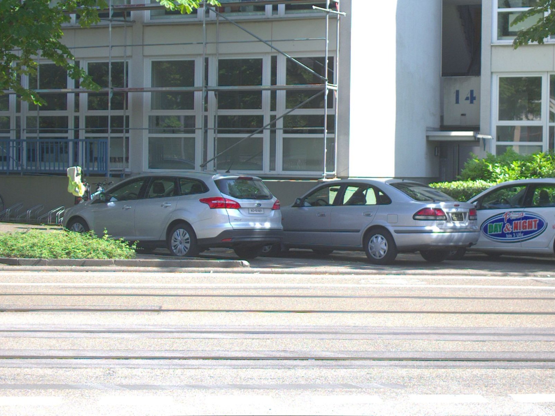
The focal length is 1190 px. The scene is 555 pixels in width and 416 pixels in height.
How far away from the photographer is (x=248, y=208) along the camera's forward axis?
19.3m

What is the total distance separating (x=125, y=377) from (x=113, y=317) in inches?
127

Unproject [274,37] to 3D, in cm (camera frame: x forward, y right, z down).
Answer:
(2835, -7, -405)

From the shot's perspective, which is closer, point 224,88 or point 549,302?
point 549,302

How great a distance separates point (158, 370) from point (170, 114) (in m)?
20.8

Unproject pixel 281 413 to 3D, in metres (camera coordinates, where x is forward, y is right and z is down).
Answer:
(7.82, 0.03, 1.34)

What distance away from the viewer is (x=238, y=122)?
2931 centimetres

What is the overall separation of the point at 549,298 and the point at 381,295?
6.58ft

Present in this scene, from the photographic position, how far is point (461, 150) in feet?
114

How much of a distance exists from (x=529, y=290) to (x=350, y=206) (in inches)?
203

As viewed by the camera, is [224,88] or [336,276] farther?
[224,88]

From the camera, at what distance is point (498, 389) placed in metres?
8.76

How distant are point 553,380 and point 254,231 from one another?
1051 centimetres

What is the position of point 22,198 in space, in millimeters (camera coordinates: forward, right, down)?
(29356, -6313, -245)

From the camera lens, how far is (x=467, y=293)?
15142mm

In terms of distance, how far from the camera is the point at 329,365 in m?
9.51

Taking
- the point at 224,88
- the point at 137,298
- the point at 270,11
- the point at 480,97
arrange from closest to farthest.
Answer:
the point at 137,298
the point at 224,88
the point at 270,11
the point at 480,97

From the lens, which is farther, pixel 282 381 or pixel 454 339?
pixel 454 339

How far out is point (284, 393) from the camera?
8.41 m

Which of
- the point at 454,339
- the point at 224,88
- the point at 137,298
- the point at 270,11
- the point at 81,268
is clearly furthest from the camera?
the point at 270,11

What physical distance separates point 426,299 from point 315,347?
4261 millimetres

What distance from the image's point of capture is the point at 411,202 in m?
19.4

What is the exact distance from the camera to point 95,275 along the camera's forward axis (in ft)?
55.9
